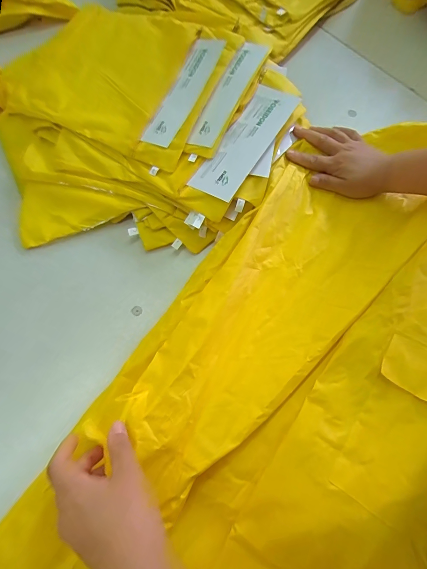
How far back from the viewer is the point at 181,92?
0.468m

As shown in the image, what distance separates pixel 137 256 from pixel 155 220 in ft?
0.188

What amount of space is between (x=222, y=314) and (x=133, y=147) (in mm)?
283

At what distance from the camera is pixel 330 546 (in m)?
0.293

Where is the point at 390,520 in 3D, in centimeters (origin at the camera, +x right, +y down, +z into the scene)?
(18.4, 24.5, 29.2)

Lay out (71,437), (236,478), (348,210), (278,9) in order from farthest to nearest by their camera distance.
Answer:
(278,9), (348,210), (236,478), (71,437)

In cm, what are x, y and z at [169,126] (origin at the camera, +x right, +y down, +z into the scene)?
(-6.3, -23.2, 45.3)

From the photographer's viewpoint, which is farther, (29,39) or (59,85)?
(29,39)

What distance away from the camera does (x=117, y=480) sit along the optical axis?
0.839 feet

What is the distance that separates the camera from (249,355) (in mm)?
359

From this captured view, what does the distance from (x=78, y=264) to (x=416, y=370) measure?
0.473 meters

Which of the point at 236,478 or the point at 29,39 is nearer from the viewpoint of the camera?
the point at 236,478

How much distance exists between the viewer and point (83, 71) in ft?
1.666

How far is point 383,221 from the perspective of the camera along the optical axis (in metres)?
0.435

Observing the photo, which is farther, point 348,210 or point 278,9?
point 278,9

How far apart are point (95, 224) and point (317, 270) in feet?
1.062

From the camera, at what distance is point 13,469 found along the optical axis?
0.364 m

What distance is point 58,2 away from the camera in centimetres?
56.5

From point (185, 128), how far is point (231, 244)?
0.618 ft

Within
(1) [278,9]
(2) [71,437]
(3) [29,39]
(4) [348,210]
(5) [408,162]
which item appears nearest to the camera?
(2) [71,437]

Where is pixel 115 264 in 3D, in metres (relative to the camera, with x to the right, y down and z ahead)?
(-0.139, -0.027, 0.439)

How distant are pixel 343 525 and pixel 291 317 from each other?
226 mm

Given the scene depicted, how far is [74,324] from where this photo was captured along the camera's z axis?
0.424 metres
